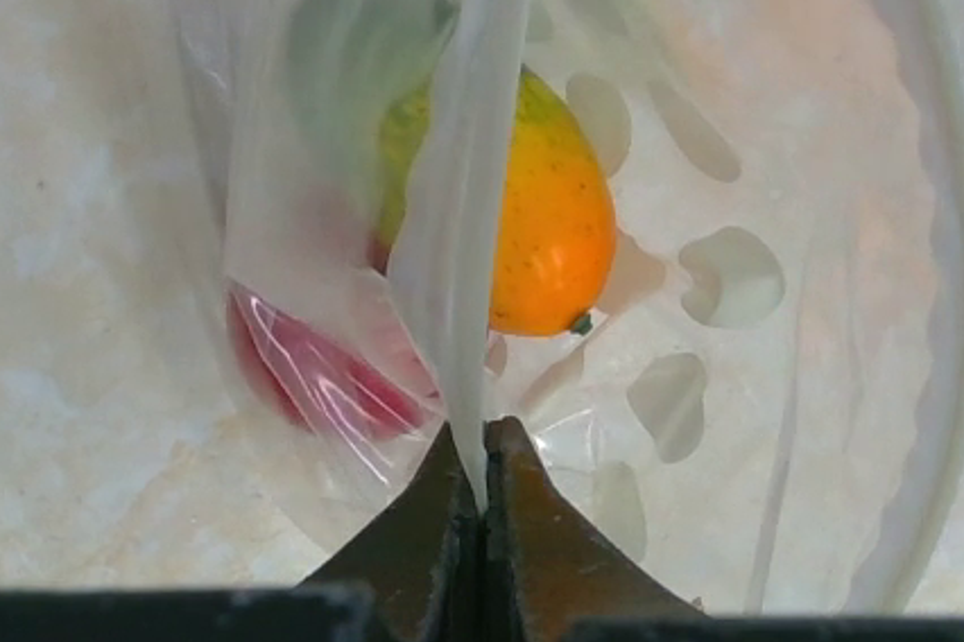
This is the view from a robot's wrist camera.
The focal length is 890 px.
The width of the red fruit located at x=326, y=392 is 1.2 inches.
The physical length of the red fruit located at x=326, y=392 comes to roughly 2.8 inches.
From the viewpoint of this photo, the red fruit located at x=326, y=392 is 12.6 inches away.
